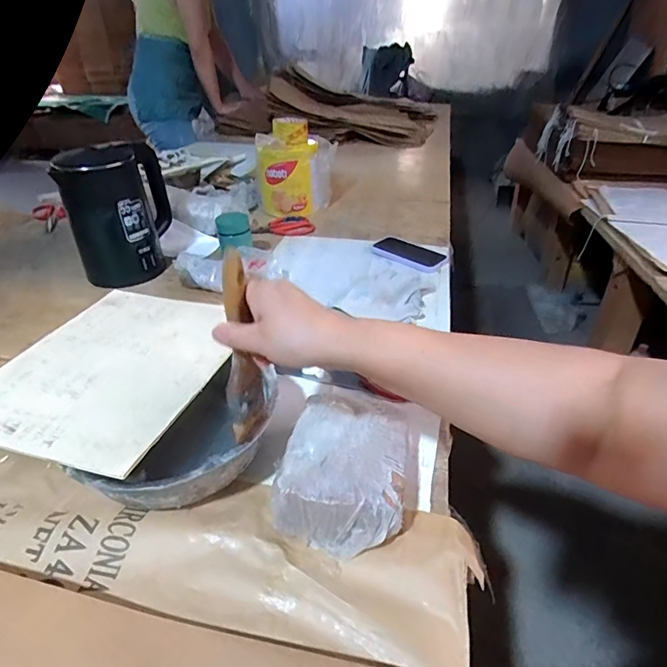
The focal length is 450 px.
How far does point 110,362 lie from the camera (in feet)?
1.67

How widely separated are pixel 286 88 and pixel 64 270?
1761 mm

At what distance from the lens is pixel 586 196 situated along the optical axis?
5.425 ft

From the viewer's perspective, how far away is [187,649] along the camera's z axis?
323 millimetres

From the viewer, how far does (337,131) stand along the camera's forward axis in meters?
1.98

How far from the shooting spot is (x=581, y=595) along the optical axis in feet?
3.34

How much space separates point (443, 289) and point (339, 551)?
541 millimetres

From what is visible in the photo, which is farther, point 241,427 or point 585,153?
point 585,153

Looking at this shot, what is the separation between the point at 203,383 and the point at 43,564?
20.9 cm

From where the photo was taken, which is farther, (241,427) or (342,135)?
(342,135)

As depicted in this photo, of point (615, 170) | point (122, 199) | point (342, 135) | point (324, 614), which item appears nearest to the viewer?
point (324, 614)

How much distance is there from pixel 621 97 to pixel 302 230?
1922 mm

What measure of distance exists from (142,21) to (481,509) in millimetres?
2239

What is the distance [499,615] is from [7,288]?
1246 mm

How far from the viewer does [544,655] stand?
0.94 m

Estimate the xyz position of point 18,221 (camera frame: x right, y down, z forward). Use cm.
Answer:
(-81.5, -28.9, 115.7)

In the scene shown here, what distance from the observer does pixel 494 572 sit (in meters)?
1.06

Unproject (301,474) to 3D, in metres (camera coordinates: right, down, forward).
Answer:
(-0.028, 0.126, 0.401)

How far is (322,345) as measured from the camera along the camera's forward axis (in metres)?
0.33

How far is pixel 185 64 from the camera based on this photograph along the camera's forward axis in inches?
78.97

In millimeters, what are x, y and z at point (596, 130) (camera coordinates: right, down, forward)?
(999, -773, 1700)

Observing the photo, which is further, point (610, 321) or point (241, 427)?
point (610, 321)

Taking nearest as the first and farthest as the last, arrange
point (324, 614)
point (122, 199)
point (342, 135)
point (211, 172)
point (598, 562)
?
1. point (324, 614)
2. point (122, 199)
3. point (598, 562)
4. point (211, 172)
5. point (342, 135)
